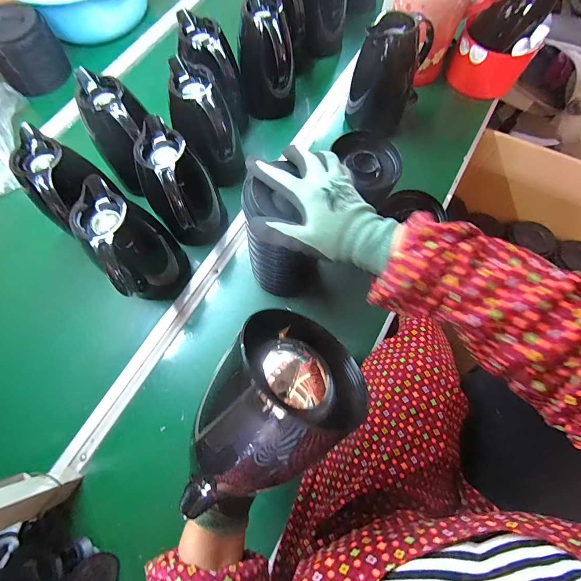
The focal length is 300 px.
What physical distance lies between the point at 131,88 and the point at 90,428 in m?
0.74

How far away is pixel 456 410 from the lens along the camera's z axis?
0.42 meters

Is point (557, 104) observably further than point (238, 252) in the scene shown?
Yes

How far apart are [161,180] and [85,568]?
568mm

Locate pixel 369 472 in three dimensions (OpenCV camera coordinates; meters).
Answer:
(0.097, 0.223, 0.374)

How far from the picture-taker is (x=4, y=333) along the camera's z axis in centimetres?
66.2

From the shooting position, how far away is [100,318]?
0.81 meters

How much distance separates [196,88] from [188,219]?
0.800ft

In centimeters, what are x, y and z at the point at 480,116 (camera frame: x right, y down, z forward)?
(47.6, -43.7, 76.5)

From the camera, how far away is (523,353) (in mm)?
241

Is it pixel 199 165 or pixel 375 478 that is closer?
pixel 375 478

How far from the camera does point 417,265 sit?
26.7 centimetres

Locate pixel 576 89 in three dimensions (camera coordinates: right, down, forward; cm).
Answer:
(93.3, -65.8, 100.1)

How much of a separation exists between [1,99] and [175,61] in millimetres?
463

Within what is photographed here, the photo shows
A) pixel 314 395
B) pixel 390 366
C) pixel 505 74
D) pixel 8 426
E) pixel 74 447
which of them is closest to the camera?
pixel 314 395

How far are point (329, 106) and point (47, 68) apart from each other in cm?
72.4

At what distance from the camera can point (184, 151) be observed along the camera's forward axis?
0.47 m

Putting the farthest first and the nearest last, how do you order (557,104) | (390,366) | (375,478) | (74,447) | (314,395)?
(557,104) → (74,447) → (390,366) → (375,478) → (314,395)

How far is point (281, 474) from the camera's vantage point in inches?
12.46

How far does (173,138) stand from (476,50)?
0.71 m

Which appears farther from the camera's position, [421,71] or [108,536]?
[421,71]

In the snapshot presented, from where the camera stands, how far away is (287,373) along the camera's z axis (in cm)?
29.0

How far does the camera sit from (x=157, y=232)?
0.51 m
